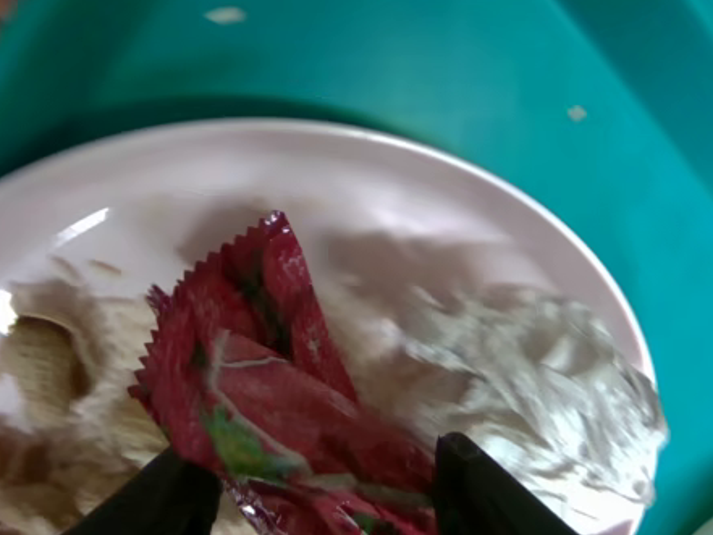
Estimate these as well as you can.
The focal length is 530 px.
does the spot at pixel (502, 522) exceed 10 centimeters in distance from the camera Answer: No
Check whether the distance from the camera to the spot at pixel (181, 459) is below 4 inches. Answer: Yes
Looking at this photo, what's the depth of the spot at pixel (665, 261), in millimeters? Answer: Approximately 136 millimeters.
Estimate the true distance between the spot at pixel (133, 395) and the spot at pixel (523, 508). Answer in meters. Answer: About 0.082 meters apart.
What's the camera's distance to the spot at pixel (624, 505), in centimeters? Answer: Its depth is about 10.7 centimeters.
